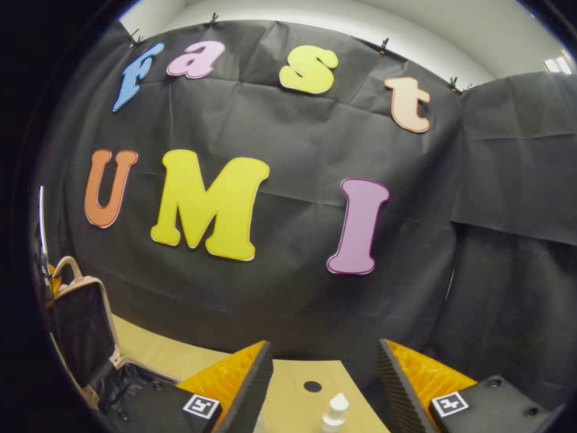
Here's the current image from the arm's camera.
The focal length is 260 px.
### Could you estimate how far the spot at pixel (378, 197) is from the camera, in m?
0.727 m

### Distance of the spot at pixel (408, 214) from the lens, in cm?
77.0 cm

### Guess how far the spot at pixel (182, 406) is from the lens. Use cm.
5.7 cm

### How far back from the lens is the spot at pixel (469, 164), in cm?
78.2 cm

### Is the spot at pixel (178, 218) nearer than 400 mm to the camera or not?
no

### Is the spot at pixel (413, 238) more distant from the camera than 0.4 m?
yes

